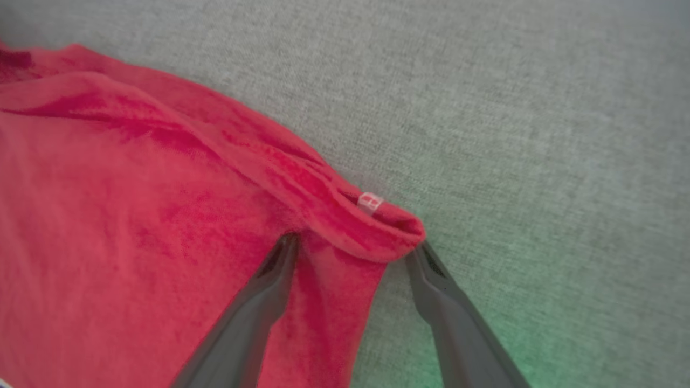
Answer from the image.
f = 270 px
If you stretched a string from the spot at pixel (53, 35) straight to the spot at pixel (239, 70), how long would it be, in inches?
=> Somewhere around 5.2 inches.
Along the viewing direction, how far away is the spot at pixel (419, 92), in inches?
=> Maybe 4.5 inches.
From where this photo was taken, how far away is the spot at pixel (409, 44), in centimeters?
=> 11.6 centimeters, roughly.
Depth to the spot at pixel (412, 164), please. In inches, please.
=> Its depth is about 4.6 inches.
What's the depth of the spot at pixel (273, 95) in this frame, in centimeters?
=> 12.8 centimeters, roughly.
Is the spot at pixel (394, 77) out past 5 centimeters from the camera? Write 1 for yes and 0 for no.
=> 1
